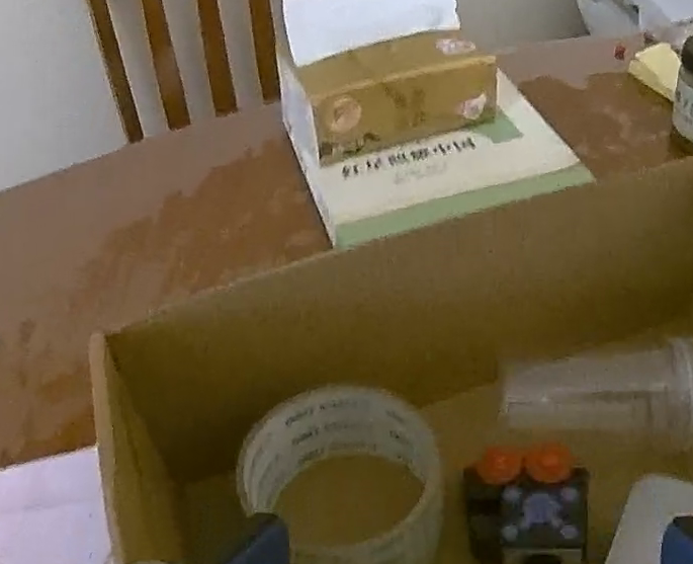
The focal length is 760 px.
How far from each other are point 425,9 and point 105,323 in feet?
1.02

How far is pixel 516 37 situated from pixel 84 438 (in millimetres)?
1223

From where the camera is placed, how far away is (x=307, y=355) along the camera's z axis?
31.6cm

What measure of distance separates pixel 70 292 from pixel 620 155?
39.2 centimetres

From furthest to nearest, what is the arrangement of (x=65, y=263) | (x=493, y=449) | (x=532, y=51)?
(x=532, y=51) → (x=65, y=263) → (x=493, y=449)

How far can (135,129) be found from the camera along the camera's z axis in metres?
1.21

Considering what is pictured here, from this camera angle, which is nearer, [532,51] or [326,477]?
[326,477]

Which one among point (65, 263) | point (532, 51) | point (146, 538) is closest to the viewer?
point (146, 538)

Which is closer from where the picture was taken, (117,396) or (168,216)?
(117,396)

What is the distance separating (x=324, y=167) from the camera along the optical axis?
1.636ft

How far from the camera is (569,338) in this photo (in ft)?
1.19

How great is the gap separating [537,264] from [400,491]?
0.388ft

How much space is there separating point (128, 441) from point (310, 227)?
0.25m

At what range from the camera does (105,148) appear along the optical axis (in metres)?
1.27

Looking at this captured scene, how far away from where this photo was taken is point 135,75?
118.2 cm

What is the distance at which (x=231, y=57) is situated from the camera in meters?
1.22

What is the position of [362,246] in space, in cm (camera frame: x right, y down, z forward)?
(0.6, -1.4, 29.4)

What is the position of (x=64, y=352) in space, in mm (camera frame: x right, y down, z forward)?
(-171, 39, 431)

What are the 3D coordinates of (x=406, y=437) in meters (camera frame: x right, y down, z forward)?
(0.025, 0.066, 0.315)

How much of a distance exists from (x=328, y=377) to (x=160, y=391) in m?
0.07

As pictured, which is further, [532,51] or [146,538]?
[532,51]

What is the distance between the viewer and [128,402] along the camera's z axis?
29.3cm

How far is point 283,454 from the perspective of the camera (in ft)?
1.06
